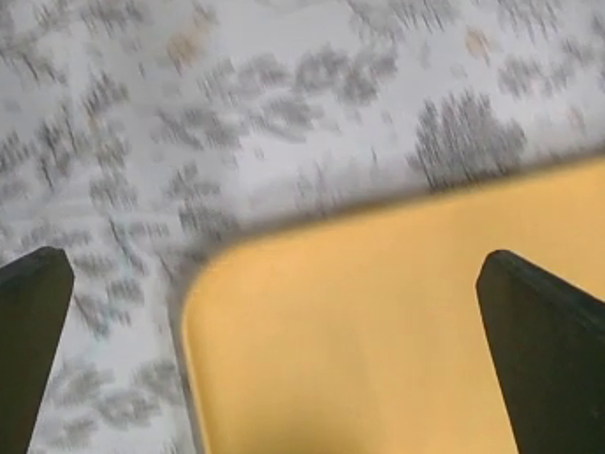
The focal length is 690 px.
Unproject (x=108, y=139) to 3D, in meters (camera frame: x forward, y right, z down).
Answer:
(0.269, -0.077, -0.035)

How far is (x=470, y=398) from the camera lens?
0.337 meters

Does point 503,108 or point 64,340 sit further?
point 503,108

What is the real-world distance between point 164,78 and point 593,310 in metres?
0.205

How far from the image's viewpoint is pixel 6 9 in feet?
0.815

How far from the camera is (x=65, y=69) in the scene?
25.9cm

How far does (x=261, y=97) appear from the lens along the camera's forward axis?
0.282 meters

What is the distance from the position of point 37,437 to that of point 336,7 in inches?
8.56

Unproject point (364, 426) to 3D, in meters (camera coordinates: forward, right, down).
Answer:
(0.324, 0.029, 0.092)

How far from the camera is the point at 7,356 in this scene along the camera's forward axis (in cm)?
11.8

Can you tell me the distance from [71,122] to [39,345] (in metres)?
0.150

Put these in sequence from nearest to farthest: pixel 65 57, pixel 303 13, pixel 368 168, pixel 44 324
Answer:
1. pixel 44 324
2. pixel 65 57
3. pixel 303 13
4. pixel 368 168

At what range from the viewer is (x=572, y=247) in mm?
337

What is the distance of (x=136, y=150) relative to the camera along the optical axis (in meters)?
0.273

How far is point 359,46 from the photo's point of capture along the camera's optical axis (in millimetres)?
290

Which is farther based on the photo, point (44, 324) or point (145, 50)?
point (145, 50)

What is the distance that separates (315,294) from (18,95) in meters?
0.147

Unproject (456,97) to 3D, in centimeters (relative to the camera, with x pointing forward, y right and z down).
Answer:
(30.7, 6.9, -5.9)

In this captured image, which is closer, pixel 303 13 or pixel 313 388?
pixel 303 13

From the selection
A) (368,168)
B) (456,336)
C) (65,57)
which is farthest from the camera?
(456,336)

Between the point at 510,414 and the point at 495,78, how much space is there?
209 mm

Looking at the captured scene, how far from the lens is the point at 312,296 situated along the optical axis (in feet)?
0.993

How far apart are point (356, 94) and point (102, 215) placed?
118mm
